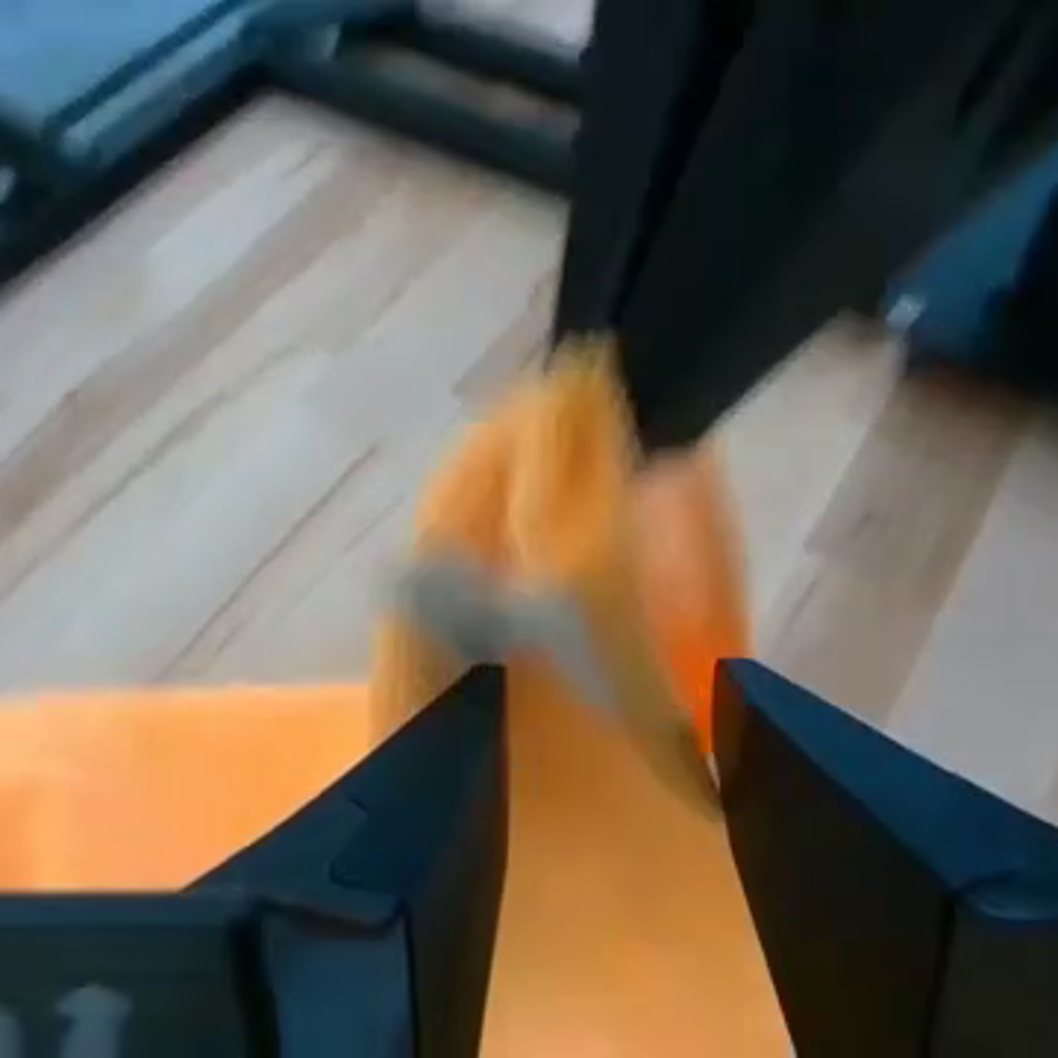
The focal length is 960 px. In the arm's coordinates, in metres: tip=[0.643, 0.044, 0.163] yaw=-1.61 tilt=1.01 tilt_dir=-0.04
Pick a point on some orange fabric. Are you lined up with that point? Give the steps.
Orange fabric: pixel (69, 792)
Where the gripper would land if it went straight down: (605, 705)
Error right in the picture ≈ -0.127 m
Error up in the picture ≈ 0.047 m (measured parallel to the ground, though from here the point appears below the landing spot)
Picture right, in the arm's axes = (cos(yaw), sin(yaw)) = (cos(-1.61), sin(-1.61)) = (-0.039, -0.999)
Picture up, in the arm's axes = (-sin(yaw), cos(yaw)) = (0.999, -0.039)
Move = error right × picture right + error up × picture up = -0.127 × (-0.039, -0.999) + 0.047 × (0.999, -0.039) = (0.052, 0.125) m
Target = tip + move = (0.643, 0.044) + (0.052, 0.125) = (0.695, 0.169) m
Length of the move = √(0.052² + 0.125²) = 0.135 m
Lined up (within 0.02 m)? 0.135 ≥ 0.02, so no
